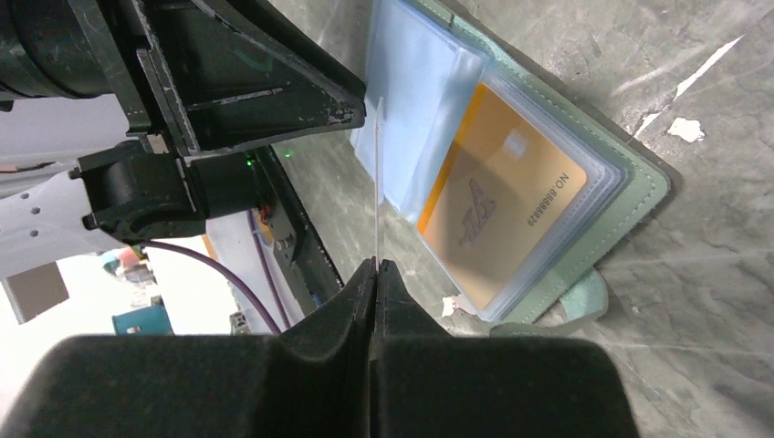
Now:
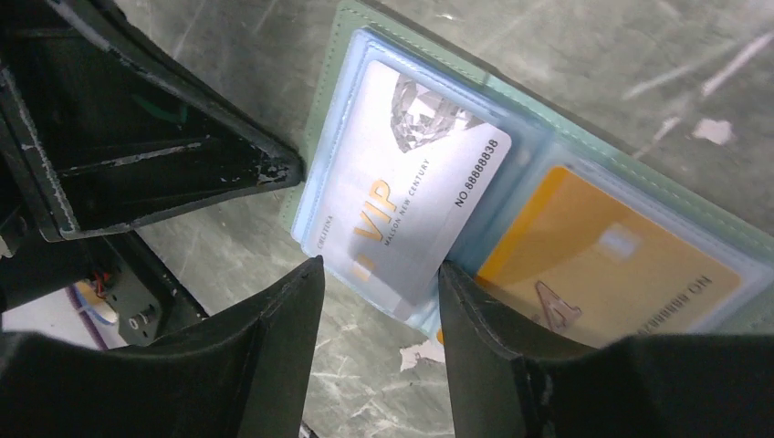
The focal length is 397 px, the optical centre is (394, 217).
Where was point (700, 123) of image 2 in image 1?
[674, 121]
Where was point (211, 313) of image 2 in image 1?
[326, 248]
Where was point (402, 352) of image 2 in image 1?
[443, 300]
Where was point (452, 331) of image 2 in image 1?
on the gripper
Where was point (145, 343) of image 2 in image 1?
[286, 263]
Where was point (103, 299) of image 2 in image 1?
[266, 226]
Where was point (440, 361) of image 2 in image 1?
[469, 313]
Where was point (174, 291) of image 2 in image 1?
[306, 226]
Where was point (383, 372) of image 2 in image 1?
[431, 315]
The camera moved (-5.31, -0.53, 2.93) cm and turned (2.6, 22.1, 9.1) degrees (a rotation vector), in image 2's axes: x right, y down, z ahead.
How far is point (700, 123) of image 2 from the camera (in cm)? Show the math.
Match in image 1: (674, 121)
Lens distortion: small
With the camera's turn undone = (674, 121) rotated by (-2.6, -22.1, -9.1) degrees = (472, 128)
Shift in x = 472 - 700 = -228 px
Pixels from centre = 472 - 394 = 78 px
Depth = (focal length * move right - pixels from centre * move ahead) / shift = (397 * (-5.31) - 78 * 2.93) / (-228) = (-2108.07 - 228.54) / (-228) = -2336.61 / (-228) = 10.2 cm
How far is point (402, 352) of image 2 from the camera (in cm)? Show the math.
Match in image 1: (443, 300)
Lens distortion: small
With the camera's turn undone = (443, 300) rotated by (-2.6, -22.1, -9.1) degrees = (302, 325)
Shift in x = 302 - 402 = -100 px
Pixels from centre = 302 - 394 = -92 px
Depth = (focal length * move right - pixels from centre * move ahead) / shift = (397 * (-5.31) - (-92) * 2.93) / (-100) = (-2108.07 - (-269.56)) / (-100) = -1838.51 / (-100) = 18.4 cm
